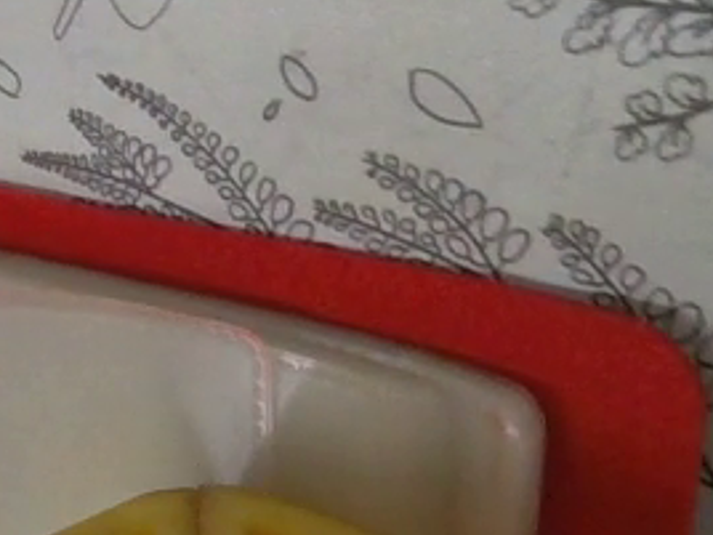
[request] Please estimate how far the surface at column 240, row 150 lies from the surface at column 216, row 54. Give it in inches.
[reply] 0.4 inches
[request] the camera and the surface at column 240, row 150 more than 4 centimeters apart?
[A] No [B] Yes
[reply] [B]
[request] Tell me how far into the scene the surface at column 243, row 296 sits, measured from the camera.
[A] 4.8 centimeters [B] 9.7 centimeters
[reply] [B]
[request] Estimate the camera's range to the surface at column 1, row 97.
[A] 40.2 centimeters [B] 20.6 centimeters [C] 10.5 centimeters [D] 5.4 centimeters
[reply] [C]
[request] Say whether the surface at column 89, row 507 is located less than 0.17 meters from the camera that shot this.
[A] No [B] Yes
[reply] [B]
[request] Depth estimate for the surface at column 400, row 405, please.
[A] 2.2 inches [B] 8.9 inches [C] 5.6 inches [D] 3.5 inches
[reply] [D]
